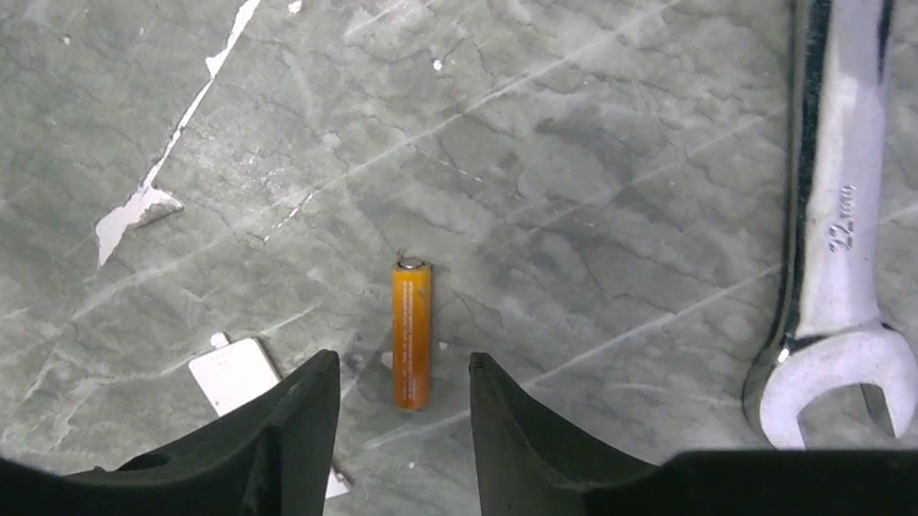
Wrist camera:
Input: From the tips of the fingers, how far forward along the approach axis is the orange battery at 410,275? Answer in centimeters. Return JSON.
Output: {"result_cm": 1.4}
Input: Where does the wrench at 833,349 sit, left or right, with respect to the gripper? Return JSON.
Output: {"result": "right"}
